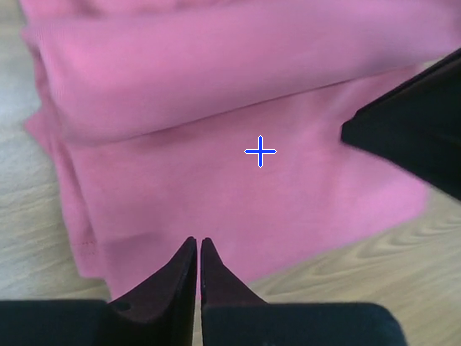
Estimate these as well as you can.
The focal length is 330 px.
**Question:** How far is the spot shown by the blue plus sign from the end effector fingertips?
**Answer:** 8.7 cm

